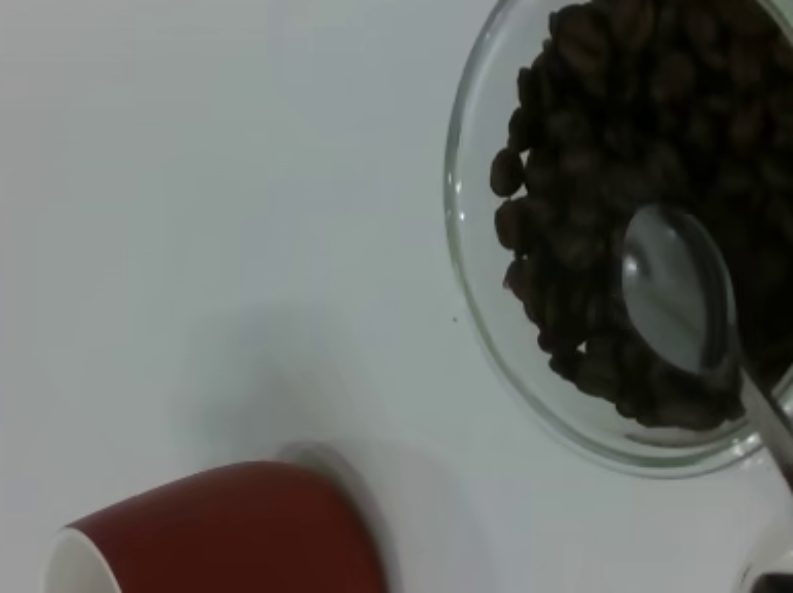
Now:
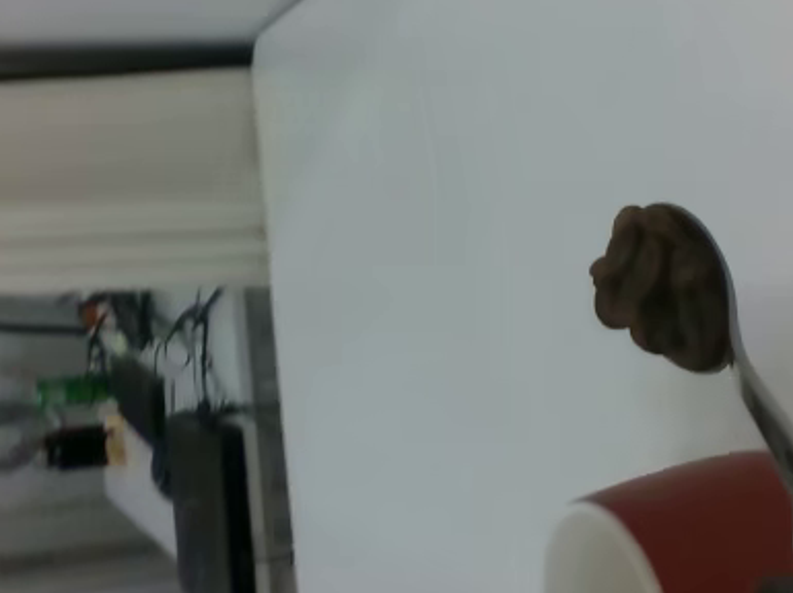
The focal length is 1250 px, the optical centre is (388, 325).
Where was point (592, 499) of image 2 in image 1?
[77, 524]
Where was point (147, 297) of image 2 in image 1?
out of view
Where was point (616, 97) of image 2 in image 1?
[122, 151]
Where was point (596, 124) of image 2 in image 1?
[109, 177]
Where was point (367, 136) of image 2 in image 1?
out of view
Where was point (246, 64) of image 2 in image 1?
out of view
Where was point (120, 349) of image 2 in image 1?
out of view
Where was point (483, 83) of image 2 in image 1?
[12, 140]
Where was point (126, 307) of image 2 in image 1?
out of view
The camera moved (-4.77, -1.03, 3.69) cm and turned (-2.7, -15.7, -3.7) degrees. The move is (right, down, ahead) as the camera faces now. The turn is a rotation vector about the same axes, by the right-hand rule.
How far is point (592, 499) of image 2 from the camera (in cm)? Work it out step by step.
Match in image 1: (77, 524)
Lens distortion: small
Corrected for the turn = (77, 524) rotated by (2.7, 15.7, 3.7) degrees = (417, 450)
Shift in x = 417 - 592 = -175 px
Pixels from centre = 417 - 388 = 29 px
Depth = (focal length * move right - pixels from centre * move ahead) / shift = (1250 * (-4.77) - 29 * 3.69) / (-175) = (-5962.5 - 107.01) / (-175) = -6069.51 / (-175) = 34.7 cm
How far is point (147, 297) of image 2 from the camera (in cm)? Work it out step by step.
Match in image 1: out of view, so can't triangulate
Depth by eye ~ 184.8 cm
